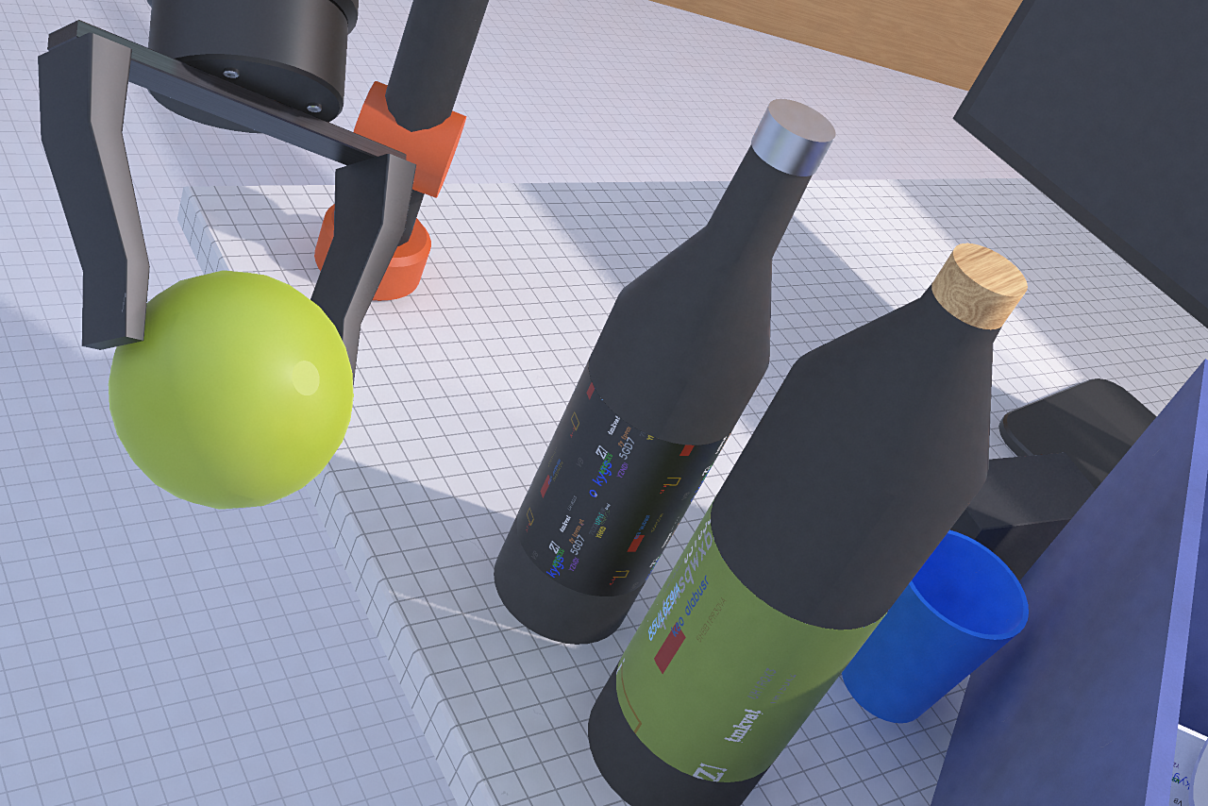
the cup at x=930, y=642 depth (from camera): 71 centimetres
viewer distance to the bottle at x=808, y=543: 54 centimetres
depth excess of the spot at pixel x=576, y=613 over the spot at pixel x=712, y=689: 10 centimetres
